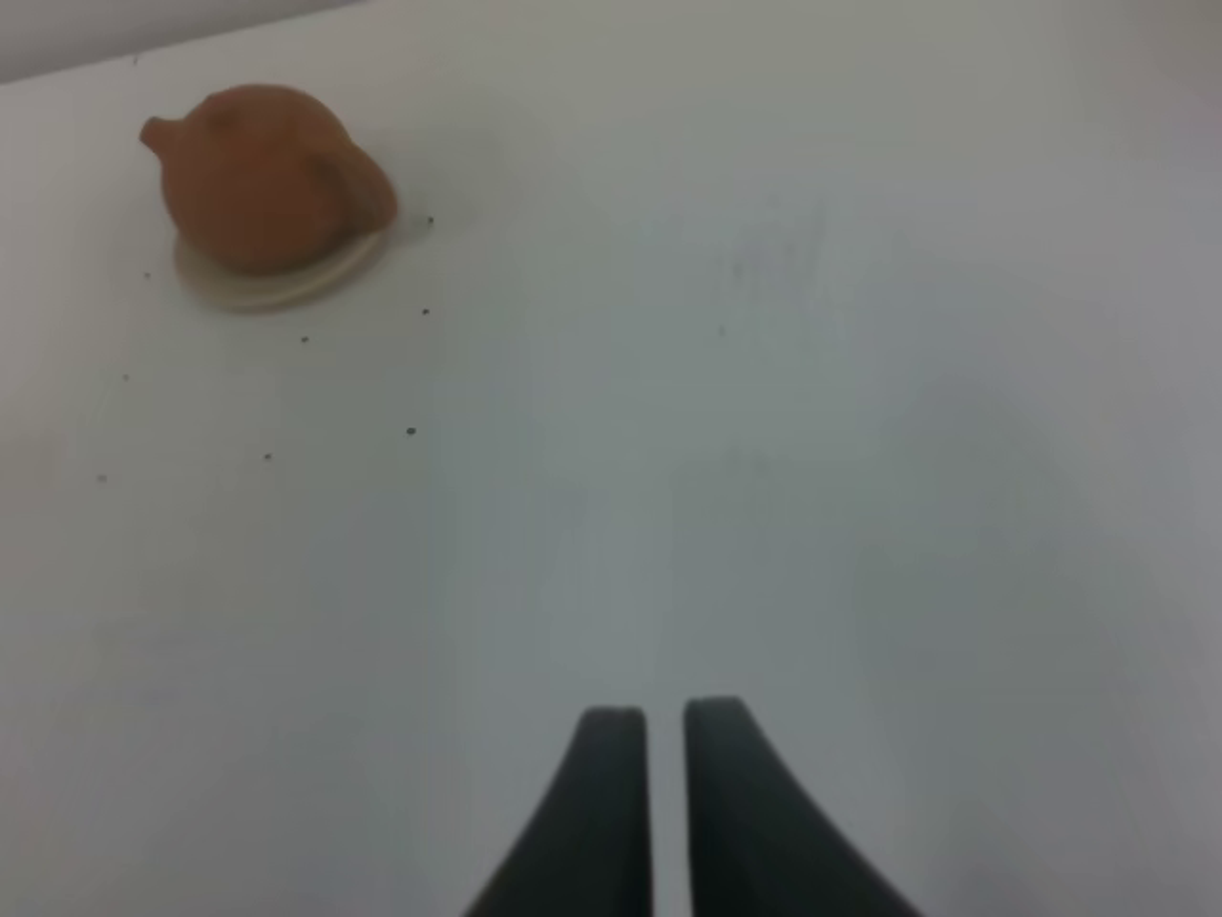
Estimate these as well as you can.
3.4 centimetres wide hole, the brown teapot pass or not
Yes or no?
=> No.
How far from the beige disc @ column 231, row 291 is the brown teapot @ column 270, row 186? (in centimeters)
=> 6.5 centimetres.
